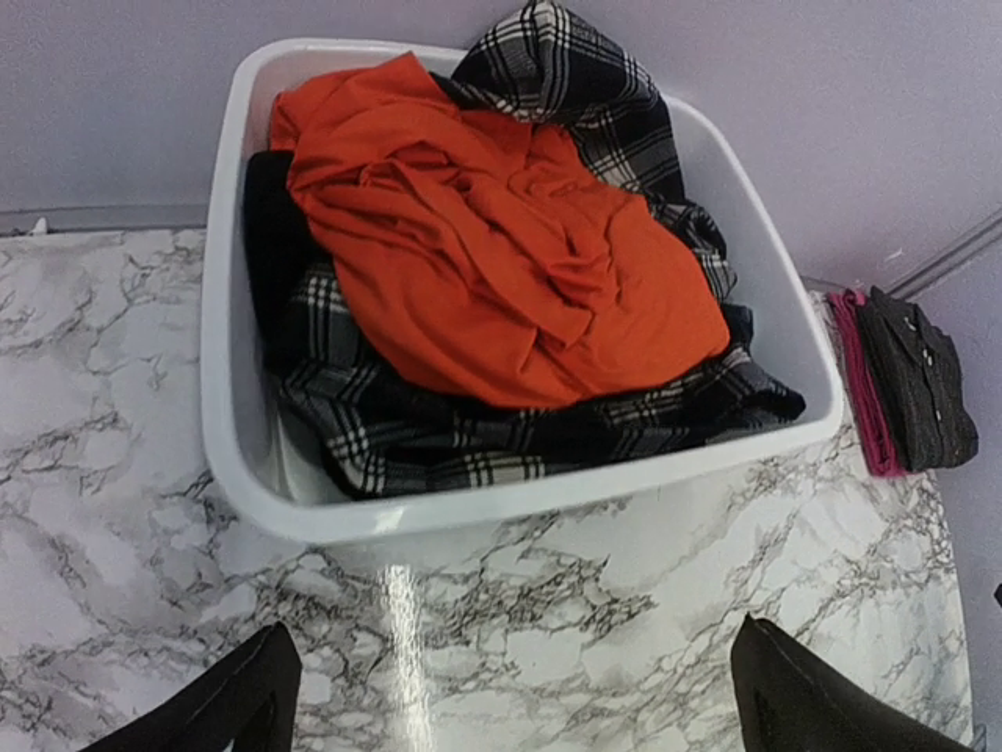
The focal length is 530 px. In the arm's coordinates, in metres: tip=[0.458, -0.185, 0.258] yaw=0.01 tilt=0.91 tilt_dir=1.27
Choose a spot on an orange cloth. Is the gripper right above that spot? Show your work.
Orange cloth: at (512, 281)
Spot straight below the gripper: (377, 622)
Offset right in the picture ~ 0.035 m
Offset up in the picture ~ 0.153 m
Picture right, in the arm's axes = (cos(yaw), sin(yaw)) = (cos(0.01), sin(0.01)) = (1.000, 0.010)
Picture up, in the arm's axes = (-sin(yaw), cos(yaw)) = (-0.010, 1.000)
Move = offset right * picture right + offset up * picture up = 0.035 * (1.000, 0.010) + 0.153 * (-0.010, 1.000) = (0.033, 0.153) m
Goal = tip + move = (0.458, -0.185) + (0.033, 0.153) = (0.491, -0.032) m
Length of the move = sqrt(0.033**2 + 0.153**2) = 0.157 m
Lined up (within 0.02 m)? 0.157 >= 0.02, so no
